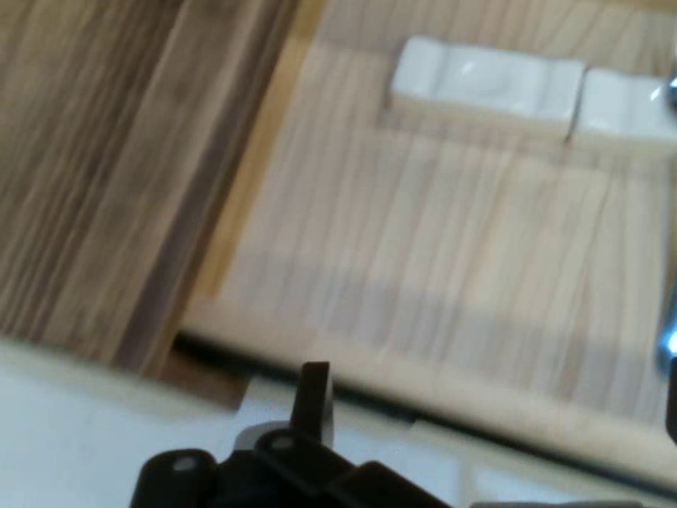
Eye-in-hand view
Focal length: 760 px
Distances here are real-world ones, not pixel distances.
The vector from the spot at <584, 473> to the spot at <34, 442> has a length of 31.1 cm.
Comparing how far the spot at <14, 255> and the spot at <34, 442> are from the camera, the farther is the spot at <34, 442>.
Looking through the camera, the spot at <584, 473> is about 37.0 cm away.
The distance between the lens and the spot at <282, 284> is 43.9 cm.
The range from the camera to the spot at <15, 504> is 44.6 cm.
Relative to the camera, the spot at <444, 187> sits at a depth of 44.0 cm.
